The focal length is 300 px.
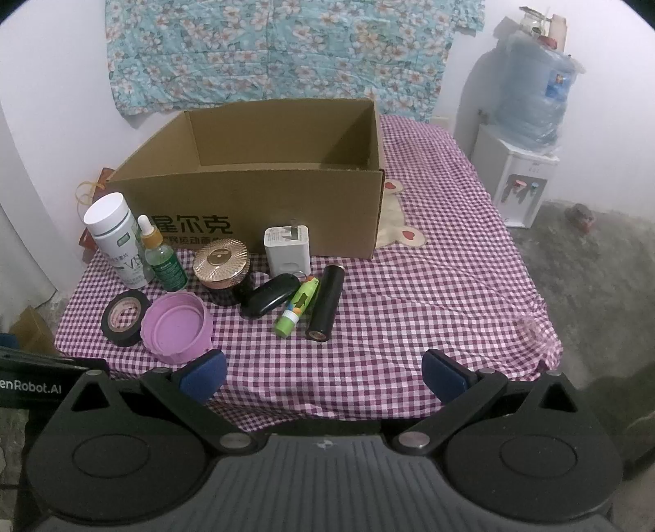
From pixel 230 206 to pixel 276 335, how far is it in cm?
13.2

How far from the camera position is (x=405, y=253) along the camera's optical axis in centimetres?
32.5

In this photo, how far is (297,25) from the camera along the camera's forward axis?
72.0cm

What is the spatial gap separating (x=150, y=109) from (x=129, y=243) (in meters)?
1.007

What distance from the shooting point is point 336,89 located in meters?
0.899

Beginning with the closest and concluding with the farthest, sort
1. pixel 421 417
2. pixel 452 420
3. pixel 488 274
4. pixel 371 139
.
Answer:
pixel 452 420
pixel 421 417
pixel 488 274
pixel 371 139

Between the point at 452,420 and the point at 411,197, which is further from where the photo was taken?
the point at 411,197

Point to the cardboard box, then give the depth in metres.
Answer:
(262, 213), 0.288 metres

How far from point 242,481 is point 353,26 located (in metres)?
1.084

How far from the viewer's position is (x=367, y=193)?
0.260m

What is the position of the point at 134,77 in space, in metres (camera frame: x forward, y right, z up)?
(0.790, -0.711, 0.754)

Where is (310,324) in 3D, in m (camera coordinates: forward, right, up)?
(0.262, -0.013, -0.038)

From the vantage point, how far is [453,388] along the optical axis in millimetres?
95

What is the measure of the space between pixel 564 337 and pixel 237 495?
1.035 m

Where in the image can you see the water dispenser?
[522,180]

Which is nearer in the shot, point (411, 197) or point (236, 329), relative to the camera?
point (236, 329)

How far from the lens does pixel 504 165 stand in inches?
33.73

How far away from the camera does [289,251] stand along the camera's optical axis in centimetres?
28.5

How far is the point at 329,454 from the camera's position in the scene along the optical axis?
0.176ft
